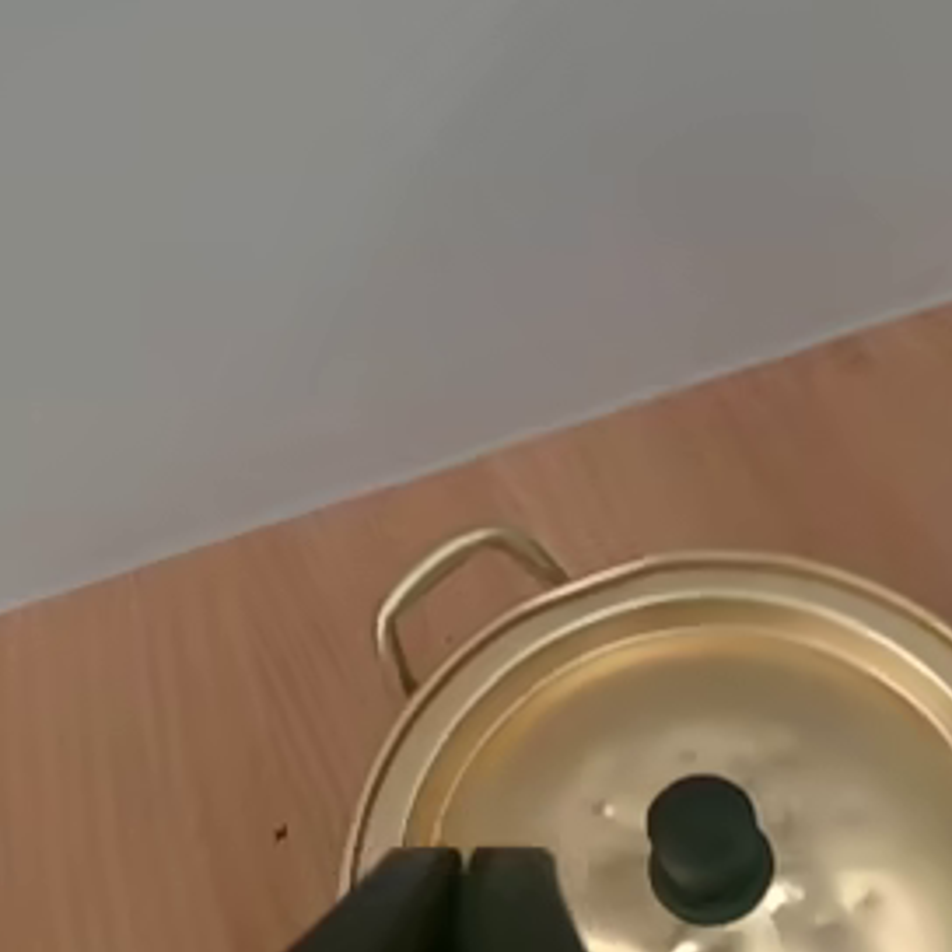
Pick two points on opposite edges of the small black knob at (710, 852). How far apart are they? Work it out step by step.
Actual span ≈ 3.4 cm
Endpoints: (710, 775), (710, 925)
Apparent span = 925 − 775 = 150 px
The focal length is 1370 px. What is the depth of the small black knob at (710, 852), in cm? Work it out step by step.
Distance from the camera = focal length × actual span / apparent span = 1370 × 3.4 / 150 = 31.1 cm
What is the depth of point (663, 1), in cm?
36.6
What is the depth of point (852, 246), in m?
0.47
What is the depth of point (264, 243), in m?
0.39
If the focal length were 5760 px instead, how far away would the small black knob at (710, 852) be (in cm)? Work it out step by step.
Distance from the camera = focal length × actual span / apparent span = 5760 × 3.4 / 150 = 130.6 cm
